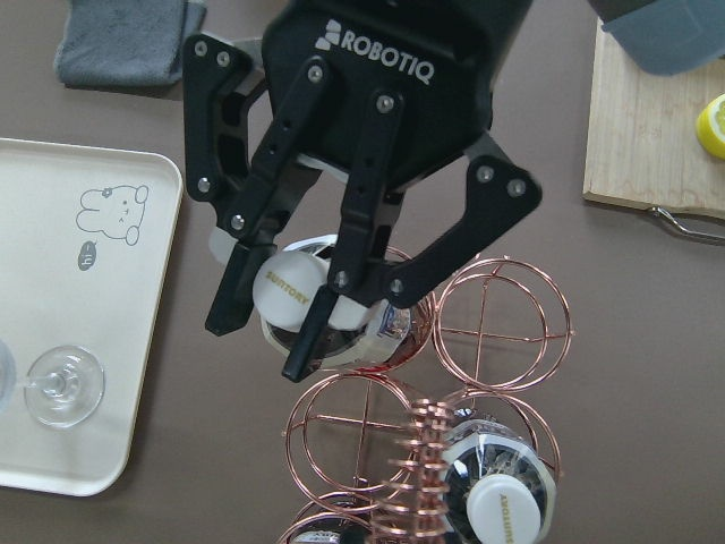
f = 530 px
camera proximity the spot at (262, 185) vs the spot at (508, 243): the spot at (262, 185)
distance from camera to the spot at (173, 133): 0.515 metres
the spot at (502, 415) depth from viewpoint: 0.449 metres
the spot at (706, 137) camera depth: 0.482 metres
